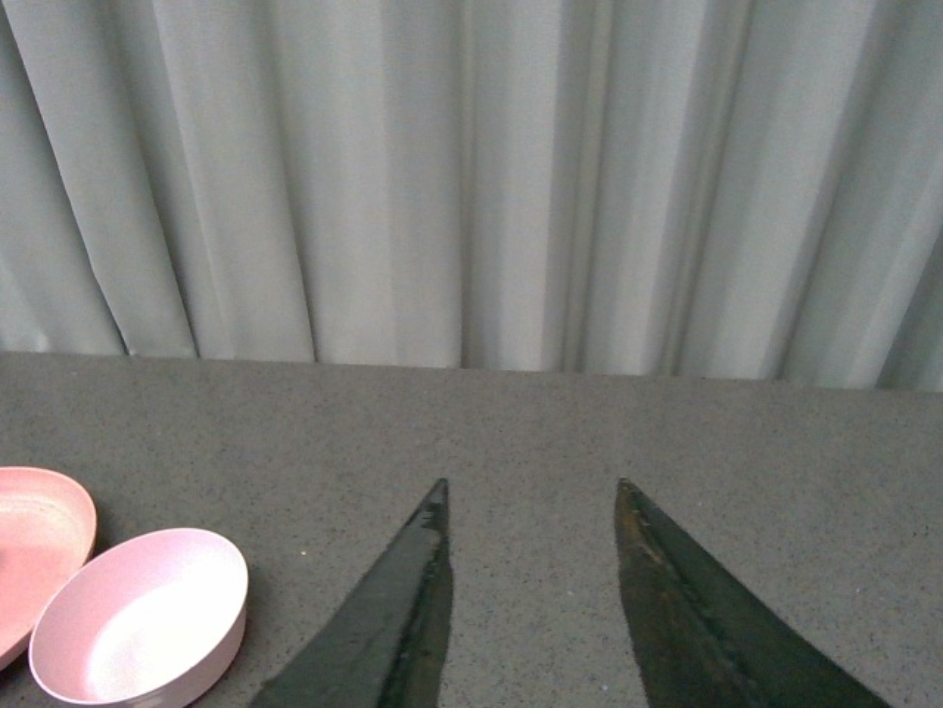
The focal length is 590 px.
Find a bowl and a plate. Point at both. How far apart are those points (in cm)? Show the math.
Bowl: pixel (142, 630), depth ≈ 38.8 cm
Plate: pixel (47, 512), depth ≈ 47.5 cm
Offset in the image plane ≈ 13.9 cm
Depth offset = 47.5 - 38.8 = 8.7 cm
Distance = √(offset in the image plane² + depth offset²) = √(13.9² + 8.7²) = 16.4 cm
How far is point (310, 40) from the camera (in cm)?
51.9
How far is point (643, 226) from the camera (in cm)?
60.8
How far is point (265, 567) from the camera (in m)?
0.440
